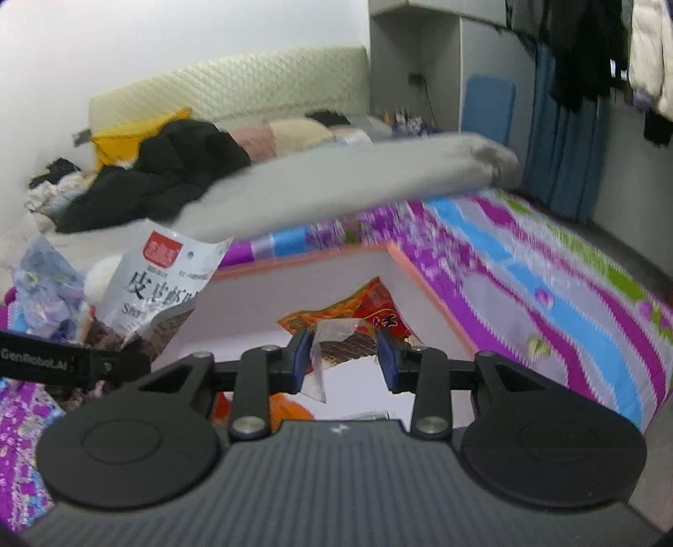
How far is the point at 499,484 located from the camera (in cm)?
3.6

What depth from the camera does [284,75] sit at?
163.3 centimetres

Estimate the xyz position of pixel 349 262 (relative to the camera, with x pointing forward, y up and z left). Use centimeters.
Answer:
(42.1, -0.3, -1.1)

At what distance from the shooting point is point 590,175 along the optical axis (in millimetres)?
1563

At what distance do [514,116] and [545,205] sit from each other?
0.714 m

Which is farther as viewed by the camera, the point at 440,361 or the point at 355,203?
the point at 355,203

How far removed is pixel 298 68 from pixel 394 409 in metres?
1.901

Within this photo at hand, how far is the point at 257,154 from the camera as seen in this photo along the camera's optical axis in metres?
1.072

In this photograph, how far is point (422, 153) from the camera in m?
0.870

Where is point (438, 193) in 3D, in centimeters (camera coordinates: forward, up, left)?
(79.4, 17.8, -25.8)

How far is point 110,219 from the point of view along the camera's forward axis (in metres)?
0.672

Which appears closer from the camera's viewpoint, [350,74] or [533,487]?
[533,487]

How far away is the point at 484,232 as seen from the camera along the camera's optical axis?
655 millimetres

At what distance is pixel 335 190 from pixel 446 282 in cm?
35.3

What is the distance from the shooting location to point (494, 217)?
28.18 inches

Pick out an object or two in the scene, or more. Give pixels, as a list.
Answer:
- red snack packet [358,316]

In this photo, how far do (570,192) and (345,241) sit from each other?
2.002m
